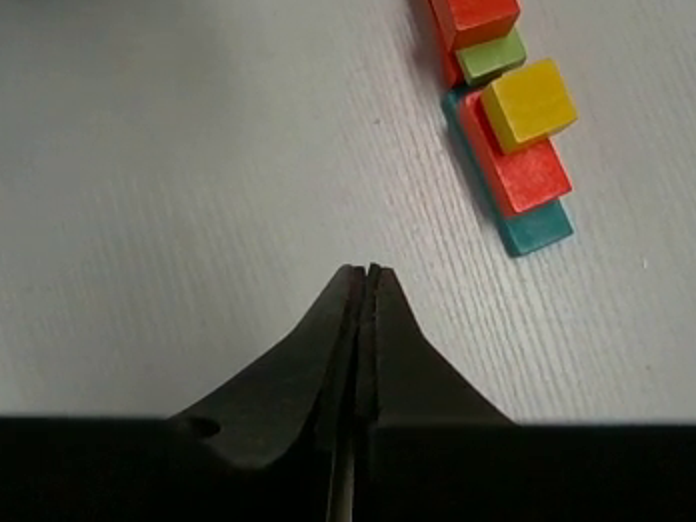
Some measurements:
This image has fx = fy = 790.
Quick one: depth of the spot at pixel column 183, row 21? I need it in millimetres. No need to be exact.
335 mm.
i need the depth for the spot at pixel column 605, row 291
I need it in millimetres. No need to be exact.
328 mm.
How much distance separates the camera from the spot at pixel column 243, row 339? I need it in millimetres. No need to be exact.
328 mm.
Can you tell how far the spot at pixel column 19, row 335 is from the camera? I need it in millimetres. No need to be exact.
328 mm.
Is the spot at pixel column 651, row 41 more distant from the camera than 200 mm? Return a boolean.
True
